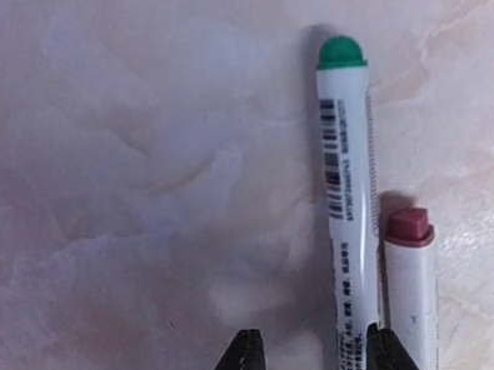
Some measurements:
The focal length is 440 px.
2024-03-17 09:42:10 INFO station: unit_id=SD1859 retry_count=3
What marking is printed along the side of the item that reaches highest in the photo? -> It has a black barcode with dark printed characters below it.
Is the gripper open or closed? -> The gripper is open, with a gap between its two dark fingers.
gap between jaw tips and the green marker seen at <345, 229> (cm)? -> Roughly 2.9 centimetres
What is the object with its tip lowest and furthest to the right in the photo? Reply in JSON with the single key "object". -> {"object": "marker"}
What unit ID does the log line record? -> The log line records the unit ID SD1859.
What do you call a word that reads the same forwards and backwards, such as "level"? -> A palindrome
